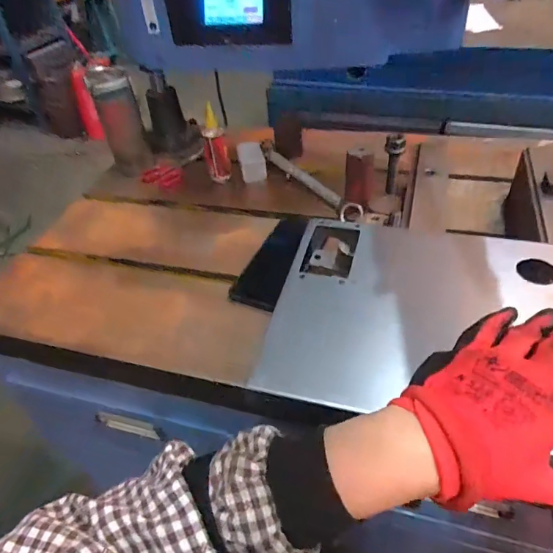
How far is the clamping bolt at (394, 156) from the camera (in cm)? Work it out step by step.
Opposite edges: (398, 133), (387, 194)
Actual size: about 8.0 cm
Size in the image = sqrt((398 - 387)^2 + (194 - 133)^2) = 62 px
Focal length: about 430 px
Depth = focal length * actual size / size in the image = 430 * 8.0 / 62 = 55.5 cm
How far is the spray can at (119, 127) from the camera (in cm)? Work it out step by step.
Opposite edges: (99, 65), (139, 176)
Actual size: about 22.5 cm
Size in the image = sqrt((139 - 99)^2 + (176 - 65)^2) = 118 px
Depth = focal length * actual size / size in the image = 430 * 22.5 / 118 = 82.0 cm
